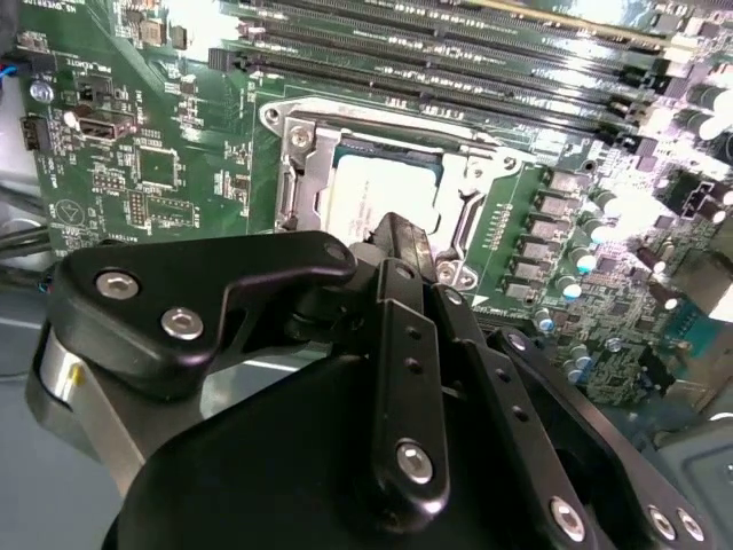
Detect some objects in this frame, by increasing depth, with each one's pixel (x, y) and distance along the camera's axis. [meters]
1. green motherboard: [562, 162], 0.181 m
2. gray plastic part: [700, 458], 0.181 m

